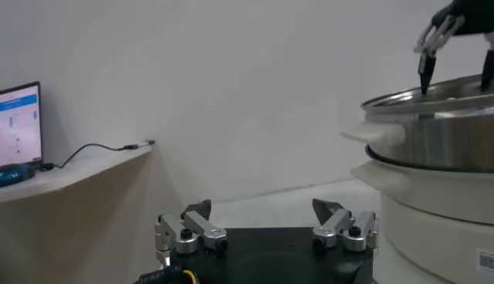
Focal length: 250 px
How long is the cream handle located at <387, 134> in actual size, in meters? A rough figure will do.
Roughly 0.08 m
